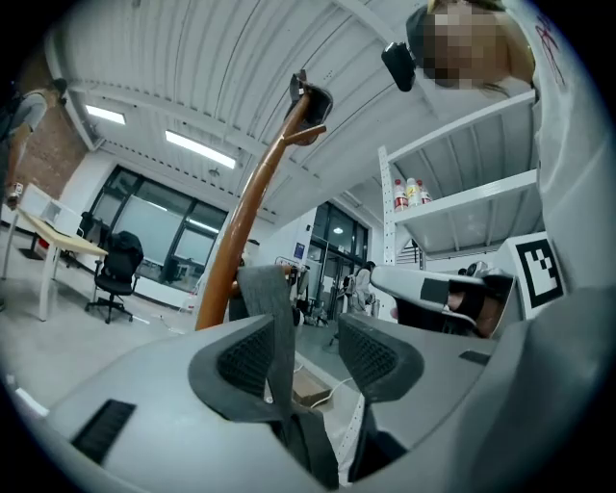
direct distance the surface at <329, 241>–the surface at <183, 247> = 4.43 m
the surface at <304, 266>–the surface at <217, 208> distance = 2.83 m
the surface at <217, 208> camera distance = 3.38 m
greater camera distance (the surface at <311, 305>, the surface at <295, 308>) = the surface at <311, 305>
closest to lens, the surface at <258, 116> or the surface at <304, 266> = the surface at <258, 116>
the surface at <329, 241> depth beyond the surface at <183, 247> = 2.37 m
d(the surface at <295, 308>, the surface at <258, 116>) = 3.68 m
